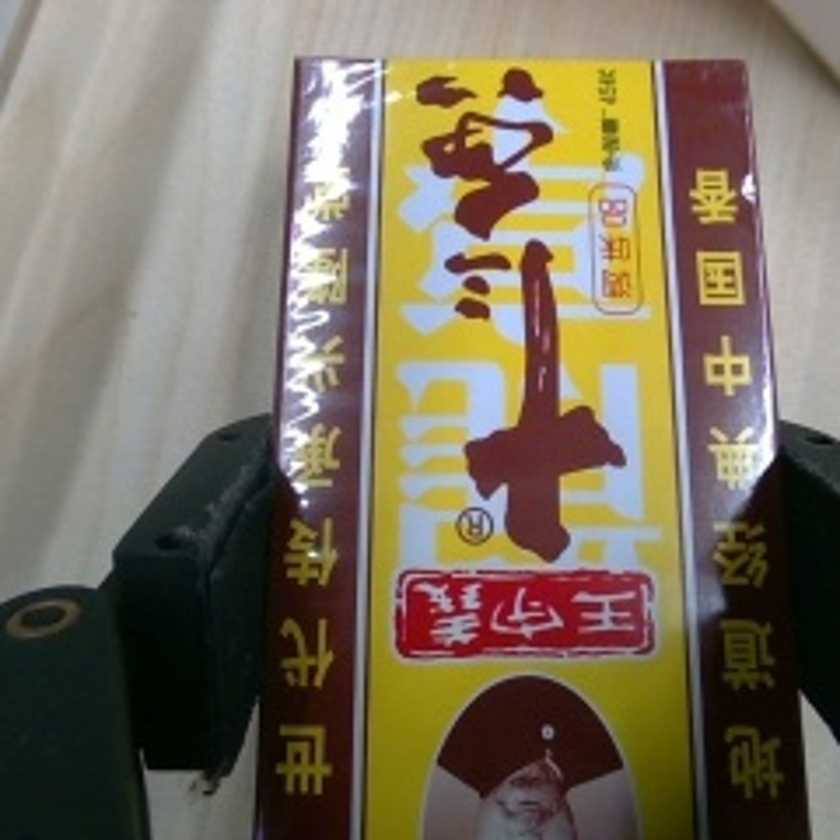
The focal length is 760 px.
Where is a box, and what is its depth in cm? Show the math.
Position in the image: (526, 684)
Endpoints: (278, 449), (771, 449)
Span in the image = 771 − 278 = 493 px
Real span ≈ 5.1 cm
Depth = focal length × real span ÷ span in the image = 760 × 5.1 ÷ 493 = 7.9 cm
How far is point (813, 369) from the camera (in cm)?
11.7
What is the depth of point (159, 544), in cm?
6.4
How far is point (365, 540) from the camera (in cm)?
7.7
